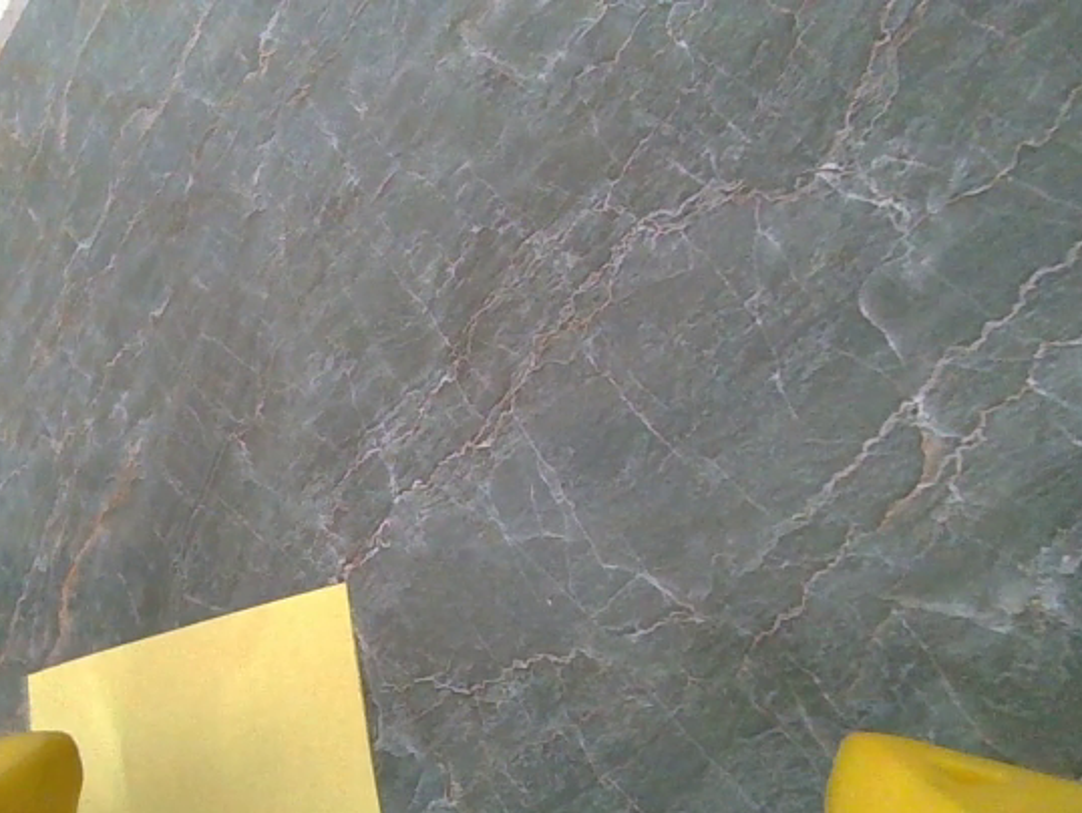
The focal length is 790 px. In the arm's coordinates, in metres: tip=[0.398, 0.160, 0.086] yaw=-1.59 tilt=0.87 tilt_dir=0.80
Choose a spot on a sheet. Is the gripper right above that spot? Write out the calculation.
Sheet: pixel (236, 785)
Going straight down, the gripper lands at: (701, 693)
Offset right in the picture ≈ -0.141 m
Offset up in the picture ≈ -0.042 m
Picture right, in the arm's axes = (cos(yaw), sin(yaw)) = (cos(-1.59), sin(-1.59)) = (-0.019, -1.000)
Picture up, in the arm's axes = (-sin(yaw), cos(yaw)) = (1.000, -0.019)
Move = offset right × picture right + offset up × picture up = -0.141 × (-0.019, -1.000) + (-0.042) × (1.000, -0.019) = (-0.039, 0.142) m
New position = tip + move = (0.398, 0.160) + (-0.039, 0.142) = (0.359, 0.302) m
Length of the move = √((-0.039)² + 0.142²) = 0.147 m
Lined up (within 0.02 m)? 0.147 ≥ 0.02, so no
